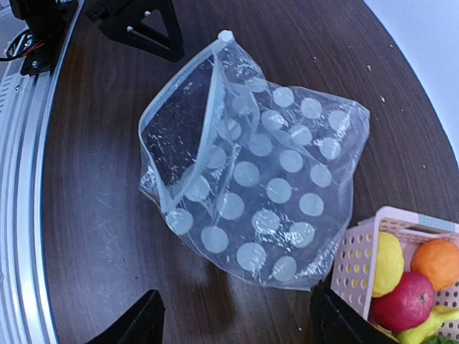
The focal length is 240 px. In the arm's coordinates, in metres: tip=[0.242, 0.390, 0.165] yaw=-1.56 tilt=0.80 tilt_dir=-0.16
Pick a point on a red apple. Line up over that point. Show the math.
Red apple: pixel (400, 311)
Going straight down, the gripper lands at: (211, 278)
Offset right in the image ~ 0.192 m
Offset up in the image ~ -0.056 m
Image right, in the arm's axes = (cos(yaw), sin(yaw)) = (cos(-1.56), sin(-1.56)) = (0.011, -1.000)
Image up, in the arm's axes = (-sin(yaw), cos(yaw)) = (1.000, 0.011)
Move = offset right * image right + offset up * image up = 0.192 * (0.011, -1.000) + (-0.056) * (1.000, 0.011) = (-0.054, -0.193) m
New position = tip + move = (0.242, 0.390) + (-0.054, -0.193) = (0.188, 0.197) m
Distance to move = sqrt((-0.054)**2 + (-0.193)**2) = 0.200 m
Lined up already (within 0.02 m)? 0.200 >= 0.02, so no
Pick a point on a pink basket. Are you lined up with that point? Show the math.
Pink basket: pixel (353, 276)
Going straight down, the gripper lands at: (211, 278)
Offset right in the image ~ 0.132 m
Offset up in the image ~ -0.005 m
Image right, in the arm's axes = (cos(yaw), sin(yaw)) = (cos(-1.56), sin(-1.56)) = (0.011, -1.000)
Image up, in the arm's axes = (-sin(yaw), cos(yaw)) = (1.000, 0.011)
Move = offset right * image right + offset up * image up = 0.132 * (0.011, -1.000) + (-0.005) * (1.000, 0.011) = (-0.004, -0.132) m
New position = tip + move = (0.242, 0.390) + (-0.004, -0.132) = (0.238, 0.258) m
Distance to move = sqrt((-0.004)**2 + (-0.132)**2) = 0.132 m
Lined up (within 0.02 m)? 0.132 >= 0.02, so no
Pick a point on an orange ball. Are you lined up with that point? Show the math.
Orange ball: pixel (435, 259)
Going straight down, the gripper lands at: (211, 278)
Offset right in the image ~ 0.263 m
Offset up in the image ~ -0.010 m, ignoring height (the point only appears above the landing spot because of the viewpoint)
Image right, in the arm's axes = (cos(yaw), sin(yaw)) = (cos(-1.56), sin(-1.56)) = (0.011, -1.000)
Image up, in the arm's axes = (-sin(yaw), cos(yaw)) = (1.000, 0.011)
Move = offset right * image right + offset up * image up = 0.263 * (0.011, -1.000) + (-0.010) * (1.000, 0.011) = (-0.007, -0.263) m
New position = tip + move = (0.242, 0.390) + (-0.007, -0.263) = (0.235, 0.127) m
Distance to move = sqrt((-0.007)**2 + (-0.263)**2) = 0.263 m
Lined up (within 0.02 m)? 0.263 >= 0.02, so no
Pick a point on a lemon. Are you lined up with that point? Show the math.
Lemon: pixel (389, 258)
Going straight down, the gripper lands at: (211, 278)
Offset right in the image ~ 0.170 m
Offset up in the image ~ 0.006 m
Image right, in the arm's axes = (cos(yaw), sin(yaw)) = (cos(-1.56), sin(-1.56)) = (0.011, -1.000)
Image up, in the arm's axes = (-sin(yaw), cos(yaw)) = (1.000, 0.011)
Move = offset right * image right + offset up * image up = 0.170 * (0.011, -1.000) + 0.006 * (1.000, 0.011) = (0.008, -0.170) m
New position = tip + move = (0.242, 0.390) + (0.008, -0.170) = (0.250, 0.220) m
Distance to move = sqrt(0.008**2 + (-0.170)**2) = 0.170 m
Lined up (within 0.02 m)? 0.170 >= 0.02, so no
